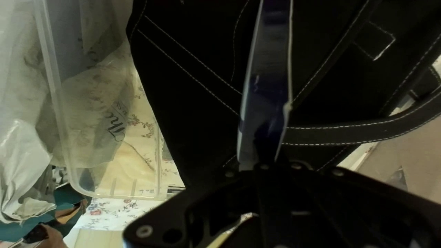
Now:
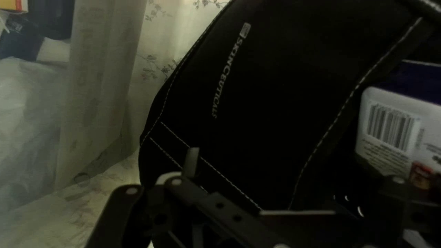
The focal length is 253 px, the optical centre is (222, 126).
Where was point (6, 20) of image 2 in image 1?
out of view
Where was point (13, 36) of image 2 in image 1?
out of view
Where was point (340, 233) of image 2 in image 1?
on the gripper
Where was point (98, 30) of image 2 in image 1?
out of view
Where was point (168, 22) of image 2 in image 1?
out of view
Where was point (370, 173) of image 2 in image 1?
on the gripper
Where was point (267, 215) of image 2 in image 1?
on the gripper
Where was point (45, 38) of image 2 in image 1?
out of view
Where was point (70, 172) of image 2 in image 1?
[88, 39]
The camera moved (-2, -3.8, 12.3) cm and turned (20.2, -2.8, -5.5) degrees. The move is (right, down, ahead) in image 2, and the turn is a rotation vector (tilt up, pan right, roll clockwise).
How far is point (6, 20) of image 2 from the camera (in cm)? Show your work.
Same point in image 1: out of view, so can't triangulate
Depth ≈ 25.1 cm
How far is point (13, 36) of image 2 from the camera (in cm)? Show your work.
Same point in image 1: out of view, so can't triangulate
Depth ≈ 26.4 cm
